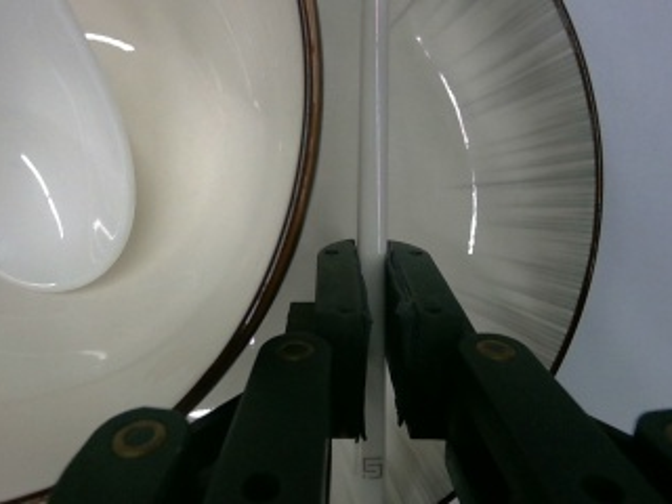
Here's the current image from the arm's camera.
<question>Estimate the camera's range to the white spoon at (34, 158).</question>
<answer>around 96 millimeters</answer>
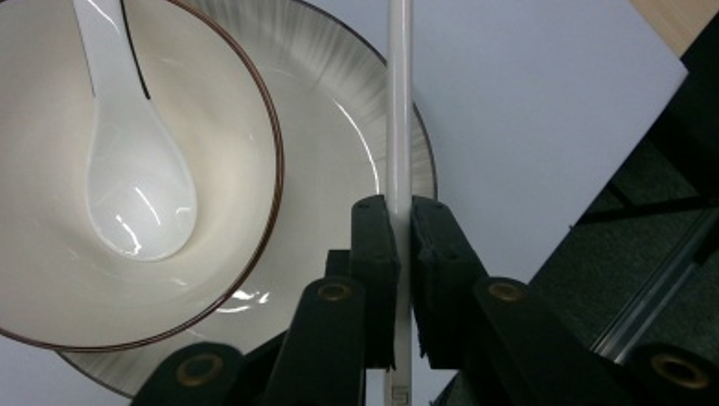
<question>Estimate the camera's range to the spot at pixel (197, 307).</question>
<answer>around 134 millimeters</answer>
